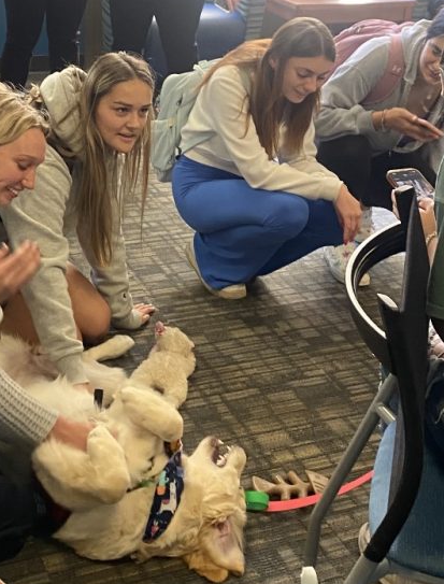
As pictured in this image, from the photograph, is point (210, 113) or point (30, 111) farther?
point (210, 113)

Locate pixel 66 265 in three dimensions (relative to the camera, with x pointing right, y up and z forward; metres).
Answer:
(-0.36, 0.06, 2.17)

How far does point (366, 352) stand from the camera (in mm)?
2624

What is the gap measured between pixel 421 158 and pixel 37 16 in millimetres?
1654

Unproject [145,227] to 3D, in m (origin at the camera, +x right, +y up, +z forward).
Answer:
(-0.26, 0.22, 3.17)

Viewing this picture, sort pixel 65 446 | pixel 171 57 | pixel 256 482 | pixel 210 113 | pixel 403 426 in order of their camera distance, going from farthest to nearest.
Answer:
1. pixel 171 57
2. pixel 210 113
3. pixel 256 482
4. pixel 65 446
5. pixel 403 426

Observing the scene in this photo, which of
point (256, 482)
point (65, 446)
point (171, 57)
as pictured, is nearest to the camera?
point (65, 446)

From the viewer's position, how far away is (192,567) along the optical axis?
184cm

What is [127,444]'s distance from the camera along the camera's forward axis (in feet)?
5.83

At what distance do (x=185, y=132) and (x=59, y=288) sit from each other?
82 centimetres

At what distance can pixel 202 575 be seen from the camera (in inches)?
72.3

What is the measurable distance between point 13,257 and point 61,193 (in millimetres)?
719

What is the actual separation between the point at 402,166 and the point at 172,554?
1.50 meters

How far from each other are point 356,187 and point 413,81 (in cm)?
36

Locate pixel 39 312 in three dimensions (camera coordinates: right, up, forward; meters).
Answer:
(-0.40, -0.05, 2.06)

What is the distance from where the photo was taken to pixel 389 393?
62.1 inches

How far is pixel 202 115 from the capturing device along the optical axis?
2.62 meters

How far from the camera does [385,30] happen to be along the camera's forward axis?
9.89 feet

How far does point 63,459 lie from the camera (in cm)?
165

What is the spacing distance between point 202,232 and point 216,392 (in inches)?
21.8

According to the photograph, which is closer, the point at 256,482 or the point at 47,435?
the point at 47,435

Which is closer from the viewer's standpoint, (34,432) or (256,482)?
(34,432)

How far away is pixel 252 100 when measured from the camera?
2534mm
